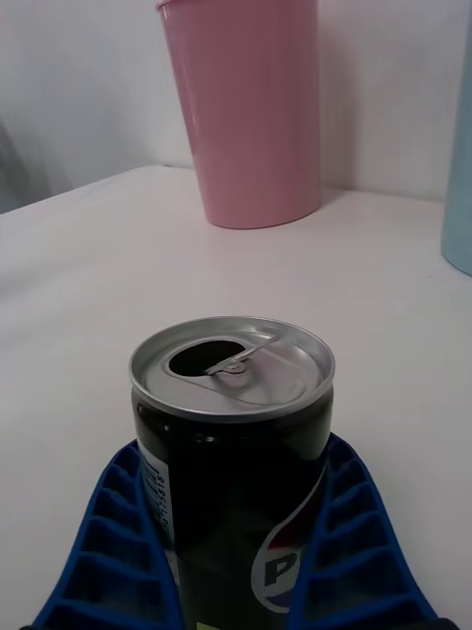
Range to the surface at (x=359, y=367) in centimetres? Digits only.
24
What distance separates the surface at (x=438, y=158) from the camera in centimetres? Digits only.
42
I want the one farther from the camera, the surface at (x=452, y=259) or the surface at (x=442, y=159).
surface at (x=442, y=159)
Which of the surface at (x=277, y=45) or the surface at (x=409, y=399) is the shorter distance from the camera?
surface at (x=409, y=399)
